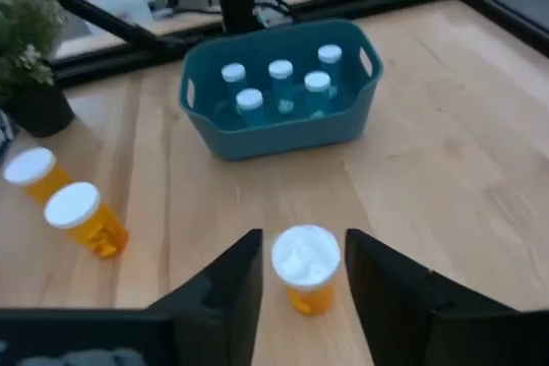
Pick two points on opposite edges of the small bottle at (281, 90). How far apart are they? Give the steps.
Physical size ≈ 6.2 cm
Edges: (280, 60), (283, 113)
Size in the image = √((283 − 280)² + (113 − 60)²) = 53 px
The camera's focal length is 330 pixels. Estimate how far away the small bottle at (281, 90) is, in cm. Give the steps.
Depth = focal length × physical size ÷ size in the image = 330 × 6.2 ÷ 53 = 38.6 cm
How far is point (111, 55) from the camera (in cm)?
55.0
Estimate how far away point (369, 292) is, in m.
0.085
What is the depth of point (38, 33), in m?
0.365
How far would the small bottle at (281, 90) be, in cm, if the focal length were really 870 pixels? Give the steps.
Depth = focal length × physical size ÷ size in the image = 870 × 6.2 ÷ 53 = 101.8 cm
